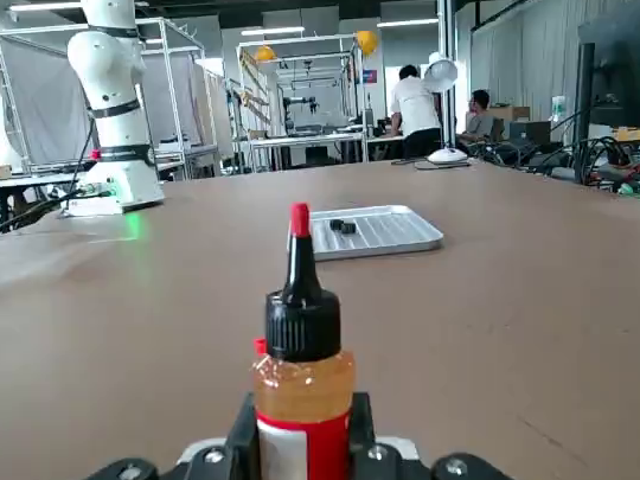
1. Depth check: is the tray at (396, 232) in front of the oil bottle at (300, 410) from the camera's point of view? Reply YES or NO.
NO
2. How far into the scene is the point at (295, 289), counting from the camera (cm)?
Approximately 12.4 cm
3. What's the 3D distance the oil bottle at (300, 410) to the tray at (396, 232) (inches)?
Approximately 21.1 in
